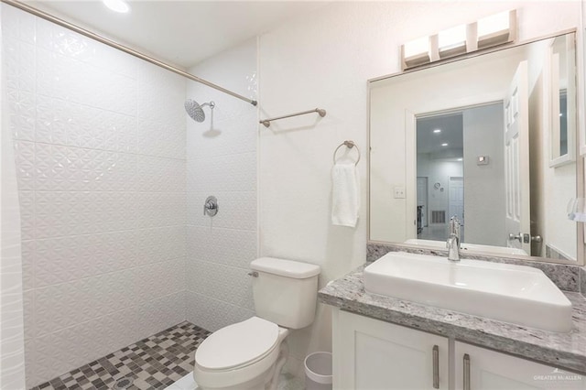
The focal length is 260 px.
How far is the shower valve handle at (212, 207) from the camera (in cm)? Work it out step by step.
Edges: (211, 195), (211, 217)
True span ~ 18.1 cm
Apparent span = 217 - 195 = 22 px
Depth = focal length * true span / apparent span = 260 * 18.1 / 22 = 213.9 cm
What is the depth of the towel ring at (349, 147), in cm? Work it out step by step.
Edges: (333, 154), (360, 154)
True span ~ 15.7 cm
Apparent span = 360 - 333 = 27 px
Depth = focal length * true span / apparent span = 260 * 15.7 / 27 = 151.2 cm
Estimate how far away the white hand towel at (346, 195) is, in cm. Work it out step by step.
Edges: (345, 162), (345, 226)
True span ~ 35.4 cm
Apparent span = 226 - 162 = 64 px
Depth = focal length * true span / apparent span = 260 * 35.4 / 64 = 143.8 cm
